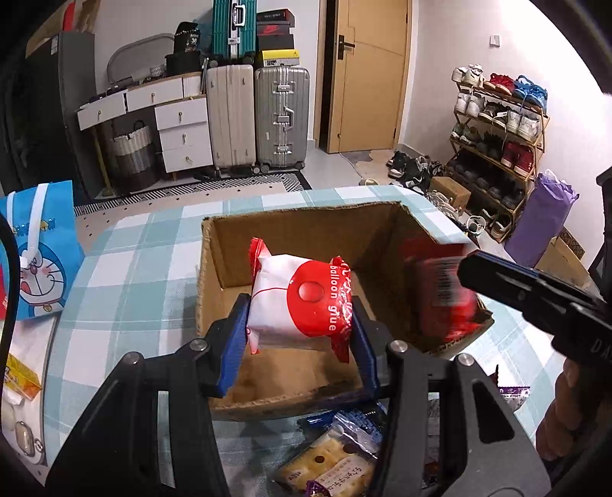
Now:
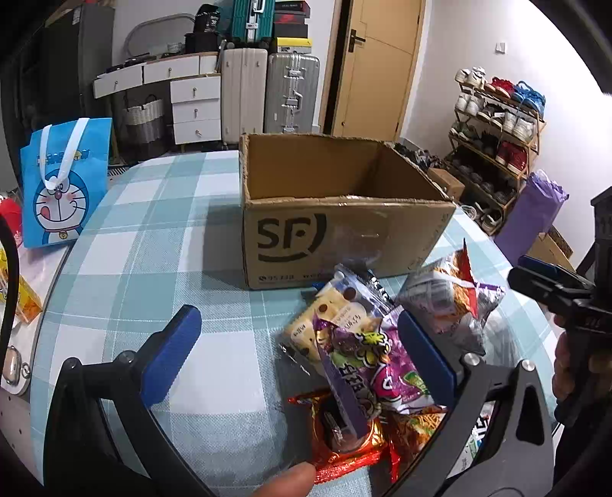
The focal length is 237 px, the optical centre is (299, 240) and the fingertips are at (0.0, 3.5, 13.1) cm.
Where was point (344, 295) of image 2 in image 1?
[343, 448]
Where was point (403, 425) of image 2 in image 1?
out of view
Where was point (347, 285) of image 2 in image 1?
[346, 441]
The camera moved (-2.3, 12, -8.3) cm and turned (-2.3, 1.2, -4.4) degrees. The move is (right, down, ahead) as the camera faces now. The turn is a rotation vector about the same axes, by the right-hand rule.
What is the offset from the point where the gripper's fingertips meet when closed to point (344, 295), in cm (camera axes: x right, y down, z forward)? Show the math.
Match in image 1: (343, 448)
Lens distortion: too large to triangulate
Depth by eye: about 23.2 cm
Right of the camera = (x - centre x) * depth / focal length = (344 - 299) * 23.2 / 237 = 4.4 cm
Down from the camera = (y - centre y) * depth / focal length = (295 - 240) * 23.2 / 237 = 5.4 cm
From the fingertips = (right, down, depth) - fingertips = (4.4, 5.4, 23.2) - (0.0, 3.5, 13.1) = (4.4, 1.9, 10.1) cm
Between the fingers? no
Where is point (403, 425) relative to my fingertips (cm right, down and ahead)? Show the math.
Match in image 1: out of view, so can't triangulate
Depth by eye: about 14.1 cm
Right of the camera: about 9.0 cm
Down from the camera: about 15.9 cm
From the fingertips = (right, down, depth) - fingertips = (9.0, 15.9, 14.1) - (0.0, 3.5, 13.1) = (9.0, 12.4, 1.0) cm
Between the fingers? no
